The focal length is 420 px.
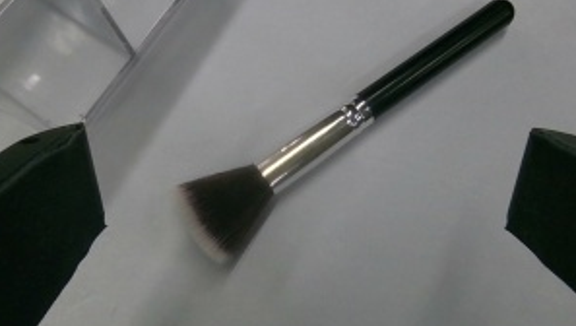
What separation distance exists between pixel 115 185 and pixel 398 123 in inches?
4.32

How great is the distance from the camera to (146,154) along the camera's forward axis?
158 millimetres

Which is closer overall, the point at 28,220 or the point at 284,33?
the point at 28,220

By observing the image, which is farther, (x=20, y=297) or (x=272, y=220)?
(x=272, y=220)

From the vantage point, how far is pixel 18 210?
0.213 ft

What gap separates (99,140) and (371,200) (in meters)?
0.104

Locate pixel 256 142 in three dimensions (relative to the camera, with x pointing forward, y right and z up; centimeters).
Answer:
(16.0, -1.2, 0.8)

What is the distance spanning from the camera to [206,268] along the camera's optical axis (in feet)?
0.490

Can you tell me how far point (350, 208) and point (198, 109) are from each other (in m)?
0.069

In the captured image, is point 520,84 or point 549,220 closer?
point 549,220

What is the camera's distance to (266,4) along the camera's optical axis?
172mm

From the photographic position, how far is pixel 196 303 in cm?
14.7

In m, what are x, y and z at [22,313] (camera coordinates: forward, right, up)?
(0.065, -0.042, -0.024)

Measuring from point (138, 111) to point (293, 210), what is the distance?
0.070 m

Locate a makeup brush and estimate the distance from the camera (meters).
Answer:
[317, 138], 0.154 meters

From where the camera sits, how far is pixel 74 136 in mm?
80

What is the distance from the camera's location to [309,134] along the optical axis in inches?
6.09

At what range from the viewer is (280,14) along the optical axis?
0.564ft
